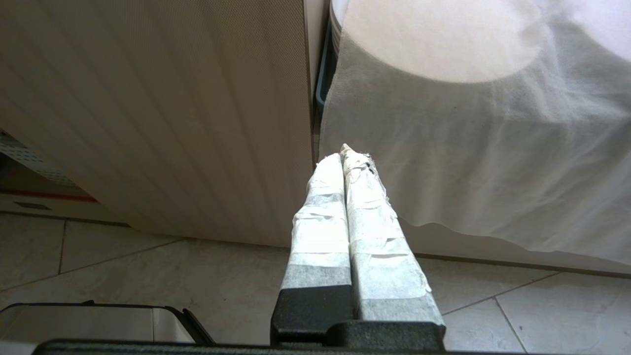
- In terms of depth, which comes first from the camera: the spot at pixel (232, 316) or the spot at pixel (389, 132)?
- The spot at pixel (389, 132).
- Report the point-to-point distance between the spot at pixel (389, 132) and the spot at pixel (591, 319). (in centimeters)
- 66.2 cm.
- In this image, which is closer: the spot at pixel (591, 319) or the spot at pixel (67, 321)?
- The spot at pixel (67, 321).
